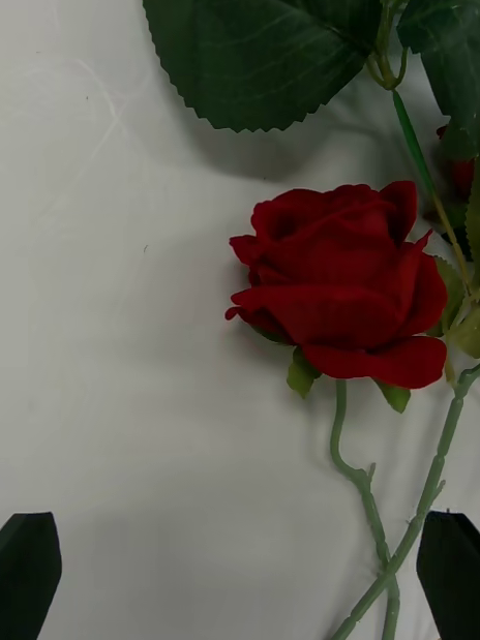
What's the 3D distance point [256, 132] to point [113, 100]?
[A] 4.2 inches
[B] 2.5 inches
-> B
how far away is point [243, 149] from the camera in this shot
[A] 1.6 inches
[B] 3.4 inches
[C] 15.4 inches
[D] 7.3 inches
-> D
i need the depth for point [113, 100]
[A] 11.3 inches
[B] 6.7 inches
-> B
Of the two, point [359, 18] and point [256, 132], which one is farther back?
[A] point [359, 18]
[B] point [256, 132]
-> B
distance from point [359, 18] to point [231, 589]?
[A] 21.7 inches
[B] 10.0 inches
-> B
